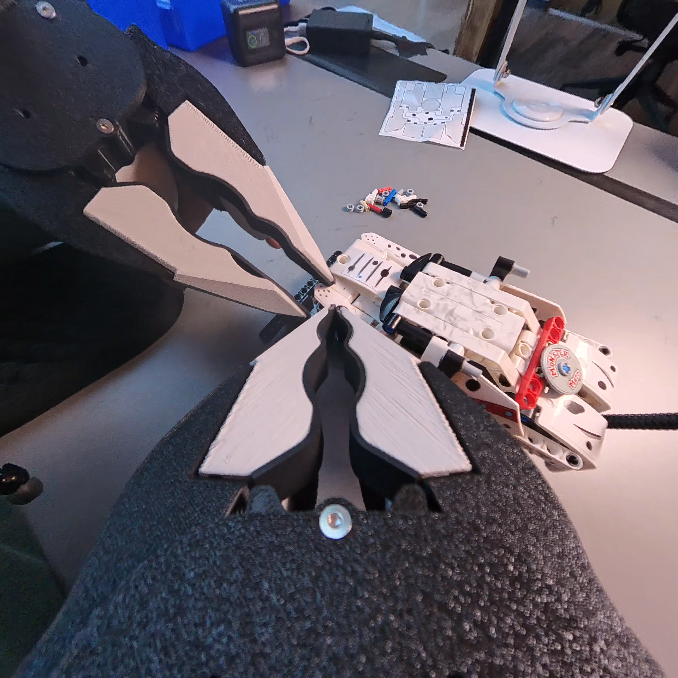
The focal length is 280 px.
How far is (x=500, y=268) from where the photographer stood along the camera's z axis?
0.14m

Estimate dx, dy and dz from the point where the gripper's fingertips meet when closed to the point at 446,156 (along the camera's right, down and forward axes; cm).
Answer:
(12.8, -20.2, 18.6)

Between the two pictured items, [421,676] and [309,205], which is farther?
[309,205]

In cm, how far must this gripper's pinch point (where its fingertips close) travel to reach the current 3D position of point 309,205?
19.1

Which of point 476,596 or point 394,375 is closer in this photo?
point 476,596

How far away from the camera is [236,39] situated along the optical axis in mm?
394

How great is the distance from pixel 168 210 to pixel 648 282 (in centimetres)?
38.3

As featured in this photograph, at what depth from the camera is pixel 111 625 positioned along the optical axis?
0.132 ft

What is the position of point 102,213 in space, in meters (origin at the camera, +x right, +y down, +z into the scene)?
(-0.098, -0.052, 0.117)

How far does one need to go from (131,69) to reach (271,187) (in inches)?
2.64

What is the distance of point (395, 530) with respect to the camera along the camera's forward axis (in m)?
0.05

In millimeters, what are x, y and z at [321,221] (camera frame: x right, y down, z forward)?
(-17, -117, 284)

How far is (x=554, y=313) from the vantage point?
0.480 ft

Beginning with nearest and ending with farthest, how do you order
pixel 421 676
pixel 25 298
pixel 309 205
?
pixel 421 676, pixel 25 298, pixel 309 205

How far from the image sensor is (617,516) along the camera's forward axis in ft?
0.58

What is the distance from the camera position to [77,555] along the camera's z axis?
160 mm

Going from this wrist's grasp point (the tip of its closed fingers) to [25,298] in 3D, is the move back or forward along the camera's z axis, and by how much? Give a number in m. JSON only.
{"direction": "forward", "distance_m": 0.057}

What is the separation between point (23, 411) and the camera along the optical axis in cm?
18.4

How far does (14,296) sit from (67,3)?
0.20 m

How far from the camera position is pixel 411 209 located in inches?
11.64

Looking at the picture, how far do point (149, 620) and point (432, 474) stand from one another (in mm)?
54

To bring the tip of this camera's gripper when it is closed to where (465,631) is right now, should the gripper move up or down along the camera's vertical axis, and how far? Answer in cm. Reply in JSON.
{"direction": "down", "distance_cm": 5.6}

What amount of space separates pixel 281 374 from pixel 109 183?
117 mm

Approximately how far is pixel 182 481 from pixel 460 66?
0.64 metres

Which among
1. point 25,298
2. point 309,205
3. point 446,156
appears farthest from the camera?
point 446,156

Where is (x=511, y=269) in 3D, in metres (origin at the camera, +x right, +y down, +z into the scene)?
(0.087, -0.035, 0.143)

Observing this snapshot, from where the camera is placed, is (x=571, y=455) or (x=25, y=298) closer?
(x=571, y=455)
